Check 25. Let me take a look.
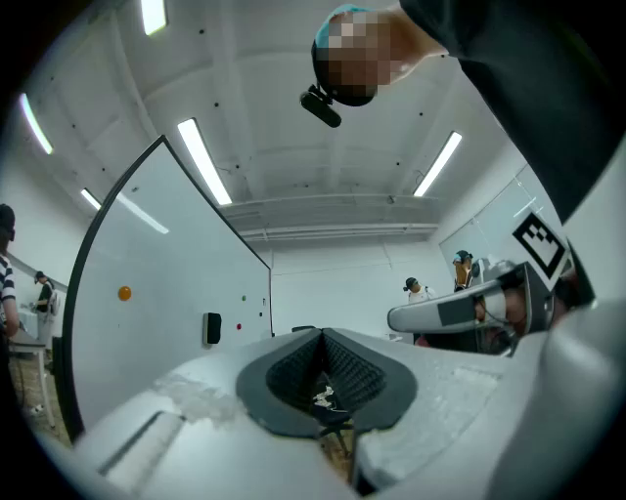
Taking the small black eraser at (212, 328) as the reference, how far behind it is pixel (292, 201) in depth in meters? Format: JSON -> {"answer_m": 2.48}
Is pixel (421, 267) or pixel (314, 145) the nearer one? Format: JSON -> {"answer": "pixel (314, 145)"}
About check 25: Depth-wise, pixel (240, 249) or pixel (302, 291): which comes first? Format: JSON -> {"answer": "pixel (240, 249)"}
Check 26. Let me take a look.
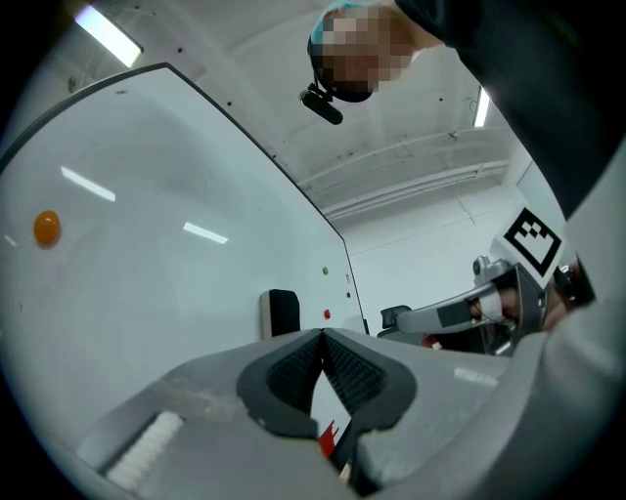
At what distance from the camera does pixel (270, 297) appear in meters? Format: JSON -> {"answer_m": 0.23}
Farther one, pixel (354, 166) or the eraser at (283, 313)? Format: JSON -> {"answer": "pixel (354, 166)"}
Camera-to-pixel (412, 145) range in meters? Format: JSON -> {"answer_m": 2.02}
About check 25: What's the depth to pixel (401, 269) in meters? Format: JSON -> {"answer_m": 2.86}
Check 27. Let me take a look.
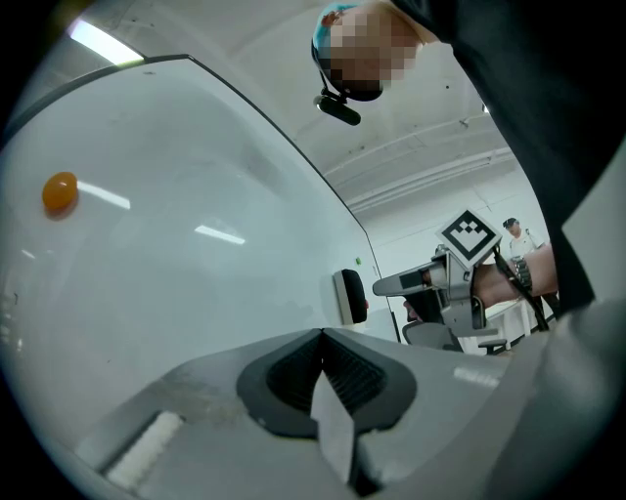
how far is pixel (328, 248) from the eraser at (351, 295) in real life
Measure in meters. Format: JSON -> {"answer_m": 0.12}
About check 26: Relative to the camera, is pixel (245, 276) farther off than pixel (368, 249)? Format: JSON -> {"answer": false}
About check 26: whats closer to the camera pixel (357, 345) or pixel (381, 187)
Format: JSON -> {"answer": "pixel (357, 345)"}
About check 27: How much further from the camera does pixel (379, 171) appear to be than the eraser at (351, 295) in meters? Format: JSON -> {"answer_m": 2.09}
